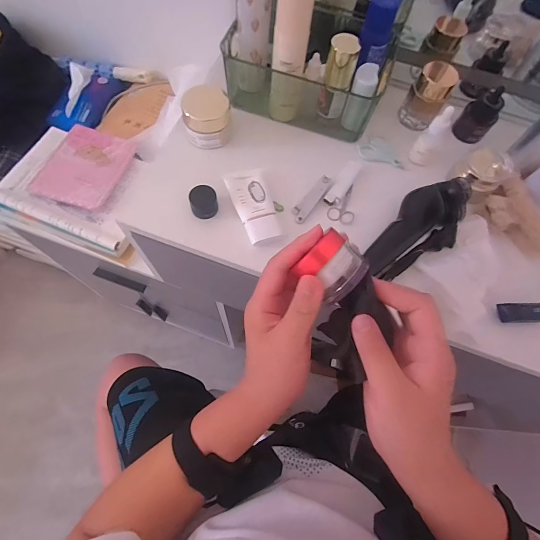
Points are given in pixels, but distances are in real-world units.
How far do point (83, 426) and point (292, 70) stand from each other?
1.117 meters

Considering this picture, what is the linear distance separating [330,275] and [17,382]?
1.254m

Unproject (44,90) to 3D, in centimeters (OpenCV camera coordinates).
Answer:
(-48.6, -38.7, 70.3)

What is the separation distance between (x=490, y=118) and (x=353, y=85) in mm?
198

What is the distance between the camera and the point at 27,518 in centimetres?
89.2

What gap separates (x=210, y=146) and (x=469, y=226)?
35.9 cm

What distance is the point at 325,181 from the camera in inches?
16.87

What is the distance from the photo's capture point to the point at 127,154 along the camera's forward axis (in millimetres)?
626

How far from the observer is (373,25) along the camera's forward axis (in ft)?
1.328

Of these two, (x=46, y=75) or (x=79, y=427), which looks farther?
(x=79, y=427)

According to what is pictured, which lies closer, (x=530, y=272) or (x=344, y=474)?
(x=344, y=474)

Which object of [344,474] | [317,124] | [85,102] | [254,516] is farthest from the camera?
[85,102]

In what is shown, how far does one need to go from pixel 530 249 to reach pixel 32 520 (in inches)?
52.66

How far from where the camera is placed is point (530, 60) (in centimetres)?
50.2

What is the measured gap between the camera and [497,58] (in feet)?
1.583

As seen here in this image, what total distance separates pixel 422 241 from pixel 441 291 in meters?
0.067

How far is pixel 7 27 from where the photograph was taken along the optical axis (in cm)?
68.8

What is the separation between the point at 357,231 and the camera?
0.416 metres

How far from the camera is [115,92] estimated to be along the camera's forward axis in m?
0.722

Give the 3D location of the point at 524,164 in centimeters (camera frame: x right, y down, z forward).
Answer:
(35.0, -14.5, 44.6)

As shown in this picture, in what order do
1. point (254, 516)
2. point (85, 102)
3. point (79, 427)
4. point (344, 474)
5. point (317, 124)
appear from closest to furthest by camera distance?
1. point (254, 516)
2. point (344, 474)
3. point (317, 124)
4. point (85, 102)
5. point (79, 427)

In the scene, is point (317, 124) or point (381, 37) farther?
point (317, 124)

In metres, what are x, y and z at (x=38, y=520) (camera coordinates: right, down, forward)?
(-0.653, 0.710, 0.883)
